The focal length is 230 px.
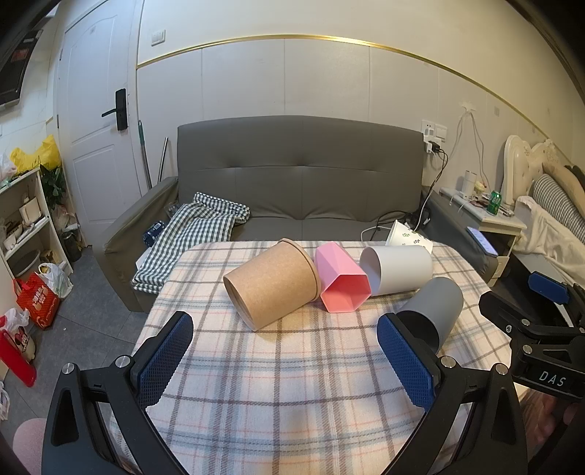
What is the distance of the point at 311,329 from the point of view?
0.854ft

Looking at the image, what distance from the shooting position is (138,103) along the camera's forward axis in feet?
2.678

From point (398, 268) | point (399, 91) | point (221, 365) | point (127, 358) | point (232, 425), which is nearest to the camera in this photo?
point (127, 358)

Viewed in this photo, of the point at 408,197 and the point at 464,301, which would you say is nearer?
the point at 464,301

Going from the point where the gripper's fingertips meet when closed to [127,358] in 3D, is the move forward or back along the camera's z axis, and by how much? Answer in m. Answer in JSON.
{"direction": "back", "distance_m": 0.068}

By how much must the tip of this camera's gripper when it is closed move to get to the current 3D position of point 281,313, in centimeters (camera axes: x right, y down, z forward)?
(-0.3, 3.5, 11.4)

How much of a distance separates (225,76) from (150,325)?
104.7 cm

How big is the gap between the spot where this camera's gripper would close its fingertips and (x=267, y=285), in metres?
0.100

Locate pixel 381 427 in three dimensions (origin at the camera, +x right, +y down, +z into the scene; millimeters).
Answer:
(92, 167, 148)

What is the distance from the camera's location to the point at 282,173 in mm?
905

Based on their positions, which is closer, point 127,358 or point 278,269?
point 127,358

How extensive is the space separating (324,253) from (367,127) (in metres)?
0.772

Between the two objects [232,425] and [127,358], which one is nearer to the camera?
[127,358]

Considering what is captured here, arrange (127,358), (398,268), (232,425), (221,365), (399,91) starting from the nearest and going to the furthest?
(127,358) < (232,425) < (221,365) < (398,268) < (399,91)

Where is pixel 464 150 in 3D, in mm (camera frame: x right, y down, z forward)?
(1018, -565, 873)

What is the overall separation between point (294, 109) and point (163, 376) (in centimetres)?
104.9

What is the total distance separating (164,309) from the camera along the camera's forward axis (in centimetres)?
27.5

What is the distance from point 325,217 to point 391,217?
1.015 ft

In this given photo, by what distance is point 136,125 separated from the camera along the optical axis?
2.906 feet

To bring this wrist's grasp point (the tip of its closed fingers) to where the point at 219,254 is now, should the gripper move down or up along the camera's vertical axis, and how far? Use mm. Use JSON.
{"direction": "up", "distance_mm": 27}

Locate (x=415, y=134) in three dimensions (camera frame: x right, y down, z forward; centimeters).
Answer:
(59.3, -52.2, 78.9)

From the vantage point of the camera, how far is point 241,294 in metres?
0.218

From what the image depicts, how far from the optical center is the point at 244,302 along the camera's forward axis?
218mm

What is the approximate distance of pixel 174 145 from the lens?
954mm

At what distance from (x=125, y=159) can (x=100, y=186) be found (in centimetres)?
32.7

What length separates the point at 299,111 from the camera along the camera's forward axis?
867 mm

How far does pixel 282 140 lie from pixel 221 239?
47.7 cm
